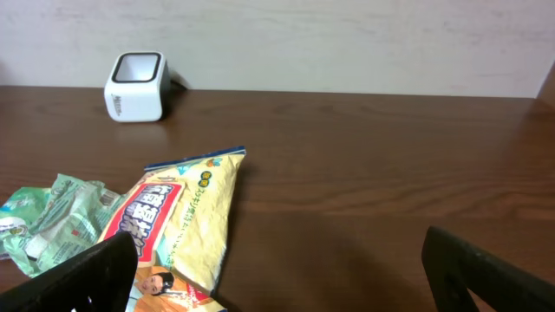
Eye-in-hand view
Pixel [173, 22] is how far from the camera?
51.8 cm.
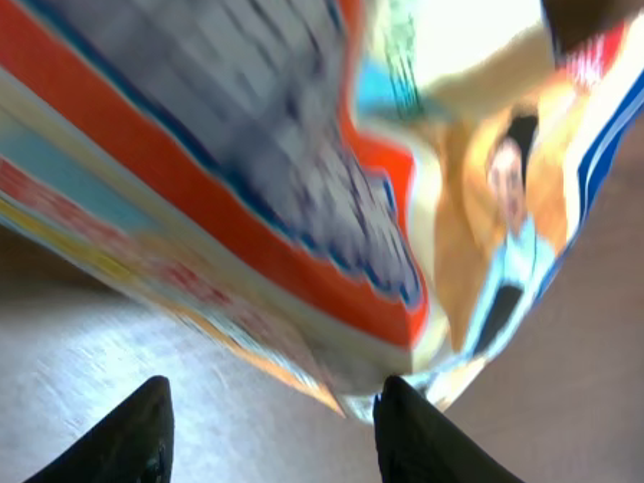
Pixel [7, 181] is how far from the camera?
8.6 cm.
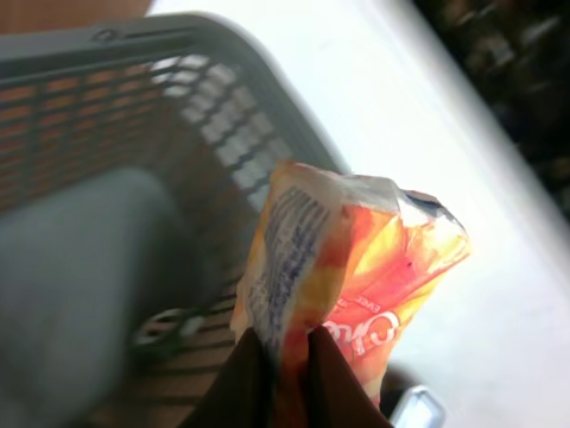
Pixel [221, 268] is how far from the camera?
54.7 cm.
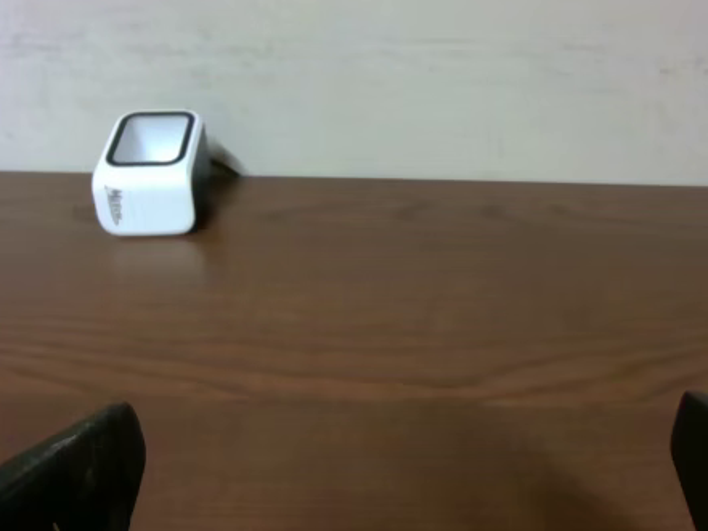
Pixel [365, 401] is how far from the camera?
31.6 cm.
